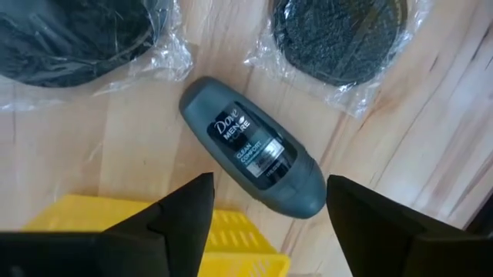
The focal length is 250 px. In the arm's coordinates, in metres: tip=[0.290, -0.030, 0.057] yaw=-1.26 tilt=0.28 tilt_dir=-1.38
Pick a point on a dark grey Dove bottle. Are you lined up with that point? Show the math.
Dark grey Dove bottle: at (254, 157)
Going straight down, the gripper lands at: (247, 147)
Gap right in the picture ≈ 0.004 m
Gap up in the picture ≈ -0.006 m
Picture right, in the arm's axes = (cos(yaw), sin(yaw)) = (cos(-1.26), sin(-1.26)) = (0.306, -0.952)
Picture up, in the arm's axes = (-sin(yaw), cos(yaw)) = (0.952, 0.306)
Move = gap right · picture right + gap up · picture up = 0.004 · (0.306, -0.952) + (-0.006) · (0.952, 0.306) = (-0.004, -0.006) m
Target = tip + move = (0.290, -0.030) + (-0.004, -0.006) = (0.286, -0.036) m
Length of the move = √((-0.004)² + (-0.006)²) = 0.007 m
Lined up (within 0.02 m)? 0.007 < 0.02, so yes
